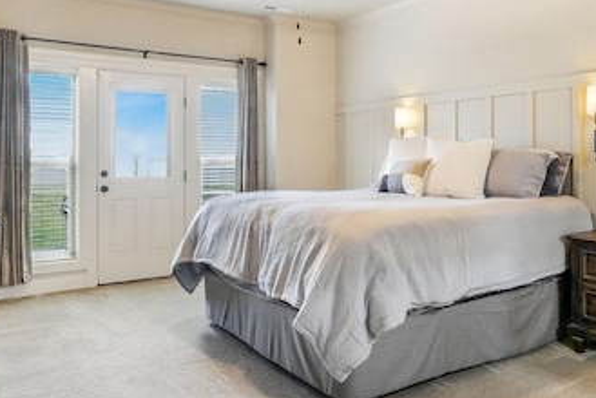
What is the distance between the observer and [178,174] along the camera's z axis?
6.01m

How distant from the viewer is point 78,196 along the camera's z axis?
18.3ft

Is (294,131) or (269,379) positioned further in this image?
(294,131)

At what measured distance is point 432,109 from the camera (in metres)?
5.01

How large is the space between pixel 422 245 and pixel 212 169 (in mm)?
3809

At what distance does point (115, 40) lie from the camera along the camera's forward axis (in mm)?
5632

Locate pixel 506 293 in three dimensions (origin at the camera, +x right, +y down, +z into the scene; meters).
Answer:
(1.23, 0.56, 3.12)

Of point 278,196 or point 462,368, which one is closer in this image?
point 462,368

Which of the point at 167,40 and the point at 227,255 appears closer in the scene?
the point at 227,255

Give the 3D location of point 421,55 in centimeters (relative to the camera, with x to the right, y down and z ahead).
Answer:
(120, -139, 515)

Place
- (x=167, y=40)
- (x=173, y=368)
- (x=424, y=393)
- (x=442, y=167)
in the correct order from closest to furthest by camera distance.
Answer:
(x=424, y=393)
(x=173, y=368)
(x=442, y=167)
(x=167, y=40)

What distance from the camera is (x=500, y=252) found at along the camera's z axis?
301 centimetres

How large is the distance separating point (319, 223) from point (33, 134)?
3655 mm

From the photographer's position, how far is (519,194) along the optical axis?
3.58 meters

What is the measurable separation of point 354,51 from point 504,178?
9.85ft

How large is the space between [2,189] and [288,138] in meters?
2.68

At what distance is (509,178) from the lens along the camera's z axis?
12.0ft

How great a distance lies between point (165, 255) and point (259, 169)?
4.43 feet

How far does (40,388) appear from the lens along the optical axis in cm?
315

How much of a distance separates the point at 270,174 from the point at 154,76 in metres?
1.56

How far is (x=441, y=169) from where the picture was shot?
13.0 feet

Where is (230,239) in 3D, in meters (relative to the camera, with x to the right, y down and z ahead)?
(-0.39, 0.25, 3.50)

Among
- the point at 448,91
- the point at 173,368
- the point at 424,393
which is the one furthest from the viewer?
the point at 448,91
